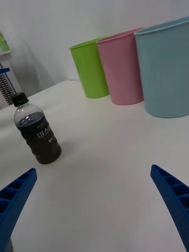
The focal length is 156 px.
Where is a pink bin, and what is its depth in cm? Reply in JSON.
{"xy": [122, 67], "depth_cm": 48.9}
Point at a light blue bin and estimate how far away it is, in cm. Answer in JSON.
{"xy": [167, 67], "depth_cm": 35.8}
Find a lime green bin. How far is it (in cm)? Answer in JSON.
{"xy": [92, 67], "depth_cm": 62.0}
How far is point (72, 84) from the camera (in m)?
1.01
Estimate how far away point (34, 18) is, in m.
1.07
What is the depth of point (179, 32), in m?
0.31
